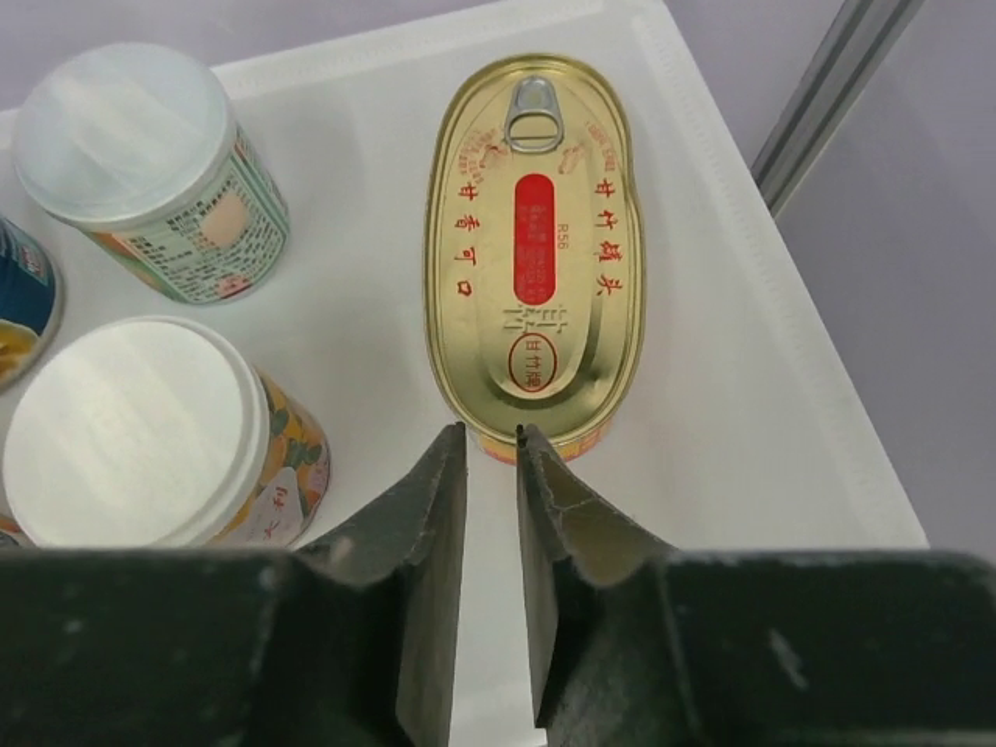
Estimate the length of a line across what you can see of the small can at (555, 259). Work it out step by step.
Real size ≈ 7.1 cm
Opposite edges: (425, 259), (643, 259)
Size in the image = 643 − 425 = 218 px
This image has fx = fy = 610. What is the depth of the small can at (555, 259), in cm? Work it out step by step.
Depth = focal length × real size ÷ size in the image = 610 × 7.1 ÷ 218 = 19.9 cm
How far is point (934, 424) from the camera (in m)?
0.44
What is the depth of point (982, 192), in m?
0.36
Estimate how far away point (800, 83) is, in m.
0.45
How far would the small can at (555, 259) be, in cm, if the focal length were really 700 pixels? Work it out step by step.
Depth = focal length × real size ÷ size in the image = 700 × 7.1 ÷ 218 = 22.8 cm
